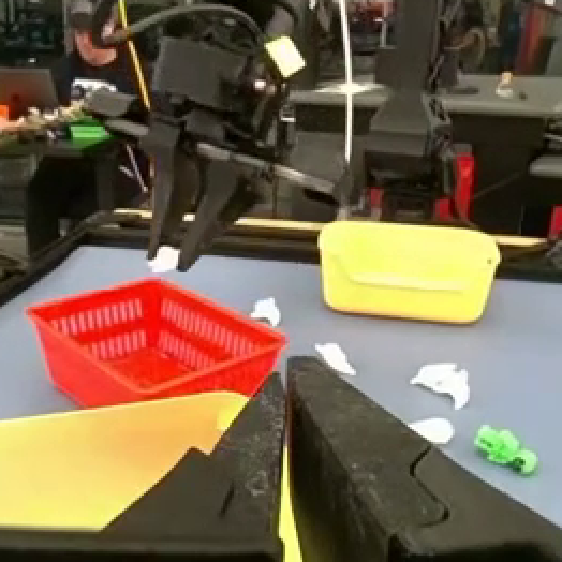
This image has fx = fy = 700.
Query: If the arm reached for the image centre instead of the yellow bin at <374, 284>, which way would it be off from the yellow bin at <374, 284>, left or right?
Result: left
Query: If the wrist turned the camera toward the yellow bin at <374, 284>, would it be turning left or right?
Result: right
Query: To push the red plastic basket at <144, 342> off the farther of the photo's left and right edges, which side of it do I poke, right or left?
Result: left
